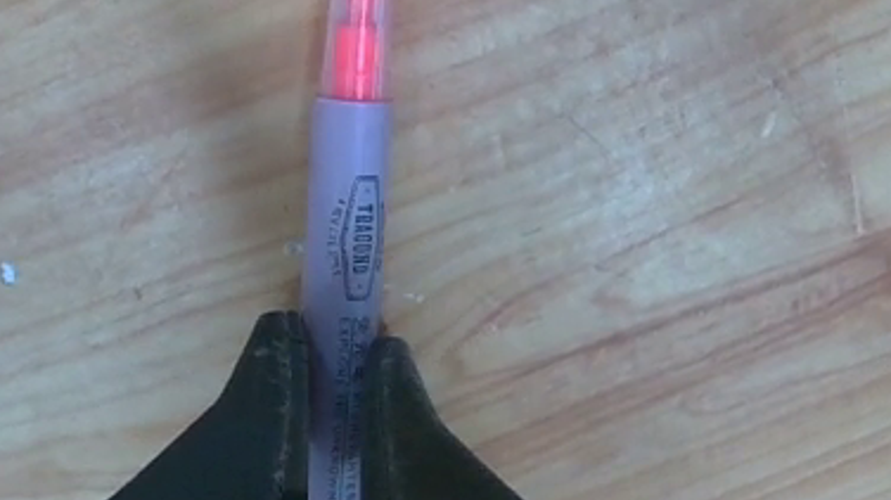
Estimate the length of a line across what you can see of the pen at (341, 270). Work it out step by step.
Real size ≈ 1.1 cm
Endpoints: (302, 268), (380, 273)
Size in pixels = √((380 - 302)² + (273 - 268)²) = 78 px
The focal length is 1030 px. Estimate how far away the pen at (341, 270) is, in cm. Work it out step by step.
Depth = focal length × real size / size in pixels = 1030 × 1.1 / 78 = 14.5 cm
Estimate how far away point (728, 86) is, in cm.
14.6
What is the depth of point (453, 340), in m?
0.153
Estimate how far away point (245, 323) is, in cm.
15.2
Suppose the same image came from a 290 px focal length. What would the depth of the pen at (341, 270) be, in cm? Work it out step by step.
Depth = focal length × real size / size in pixels = 290 × 1.1 / 78 = 4.1 cm
